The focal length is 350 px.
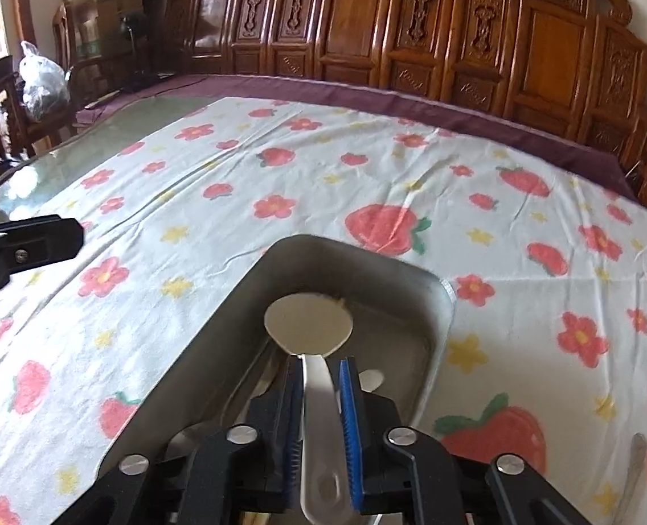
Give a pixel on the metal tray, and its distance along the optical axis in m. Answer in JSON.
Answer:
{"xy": [437, 319], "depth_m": 0.212}

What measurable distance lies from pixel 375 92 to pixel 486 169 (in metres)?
0.752

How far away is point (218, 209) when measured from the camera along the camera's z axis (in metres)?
0.355

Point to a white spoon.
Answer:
[309, 322]

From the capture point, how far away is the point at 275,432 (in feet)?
0.261

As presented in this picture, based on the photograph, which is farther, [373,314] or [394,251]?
[394,251]

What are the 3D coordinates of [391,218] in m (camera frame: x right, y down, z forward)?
(0.067, -0.044, 0.342)

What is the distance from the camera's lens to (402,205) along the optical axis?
1.184 feet

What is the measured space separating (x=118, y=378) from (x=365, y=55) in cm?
124.3

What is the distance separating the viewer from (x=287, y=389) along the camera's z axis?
3.87 inches

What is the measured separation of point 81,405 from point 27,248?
0.484ft

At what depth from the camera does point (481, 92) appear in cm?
96.9

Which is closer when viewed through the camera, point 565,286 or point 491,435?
point 491,435

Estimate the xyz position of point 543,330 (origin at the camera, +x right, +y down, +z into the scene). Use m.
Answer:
(0.178, 0.052, 0.240)

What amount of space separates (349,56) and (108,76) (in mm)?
1120

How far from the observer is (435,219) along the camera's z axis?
34.2cm

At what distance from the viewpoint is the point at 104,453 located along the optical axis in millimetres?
167

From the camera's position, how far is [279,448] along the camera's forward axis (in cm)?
7.4

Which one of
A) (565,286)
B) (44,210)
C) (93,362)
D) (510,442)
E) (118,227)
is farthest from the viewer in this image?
(44,210)
